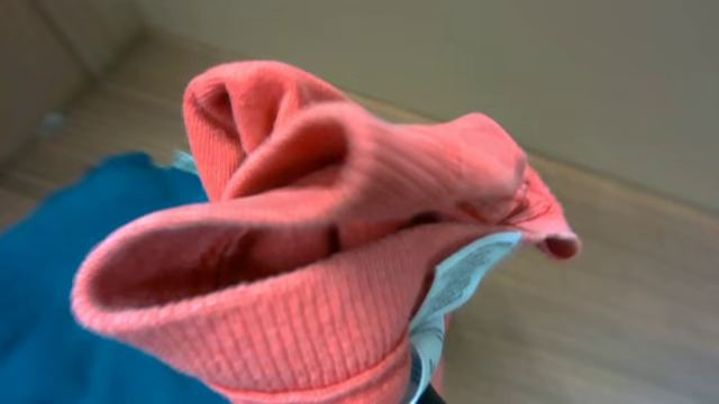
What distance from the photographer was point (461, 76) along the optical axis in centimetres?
39.8

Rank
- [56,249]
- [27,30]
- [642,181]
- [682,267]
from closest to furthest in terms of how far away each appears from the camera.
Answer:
[56,249]
[27,30]
[682,267]
[642,181]

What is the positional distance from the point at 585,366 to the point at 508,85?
0.292 meters

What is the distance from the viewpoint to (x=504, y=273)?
0.387m

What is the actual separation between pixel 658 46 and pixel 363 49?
0.273 meters

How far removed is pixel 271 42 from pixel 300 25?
0.056 metres

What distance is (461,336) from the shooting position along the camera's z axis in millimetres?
354

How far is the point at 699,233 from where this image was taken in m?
0.429

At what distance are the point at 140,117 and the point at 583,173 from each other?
0.551 metres

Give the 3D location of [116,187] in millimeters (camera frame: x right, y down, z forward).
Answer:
(-187, -12, 277)

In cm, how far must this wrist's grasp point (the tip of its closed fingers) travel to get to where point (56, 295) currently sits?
23.5

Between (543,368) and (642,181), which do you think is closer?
(543,368)

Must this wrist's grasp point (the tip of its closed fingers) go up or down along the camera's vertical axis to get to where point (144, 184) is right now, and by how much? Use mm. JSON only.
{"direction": "up", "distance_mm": 48}

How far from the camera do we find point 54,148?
1.342 feet

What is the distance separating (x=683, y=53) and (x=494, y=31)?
15.2 centimetres

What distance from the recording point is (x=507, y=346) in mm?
353

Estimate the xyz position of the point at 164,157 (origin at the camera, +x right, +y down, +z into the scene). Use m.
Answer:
(-0.224, -0.052, 0.415)

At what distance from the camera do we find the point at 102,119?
1.418ft

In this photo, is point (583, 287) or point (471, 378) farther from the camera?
point (583, 287)

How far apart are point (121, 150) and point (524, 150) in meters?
0.484

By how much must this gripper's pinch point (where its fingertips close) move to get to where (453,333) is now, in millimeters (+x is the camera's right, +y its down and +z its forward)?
(92, 94, 259)

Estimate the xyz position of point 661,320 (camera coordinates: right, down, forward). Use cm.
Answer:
(31.5, 12.3, 37.7)

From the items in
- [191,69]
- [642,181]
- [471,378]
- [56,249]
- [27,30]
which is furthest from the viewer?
[191,69]

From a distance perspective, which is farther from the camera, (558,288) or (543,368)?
(558,288)

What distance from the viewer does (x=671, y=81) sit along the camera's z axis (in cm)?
32.4

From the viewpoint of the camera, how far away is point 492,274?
1.263 ft

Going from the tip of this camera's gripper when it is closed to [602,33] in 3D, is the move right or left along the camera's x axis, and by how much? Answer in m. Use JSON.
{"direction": "right", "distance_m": 0.208}
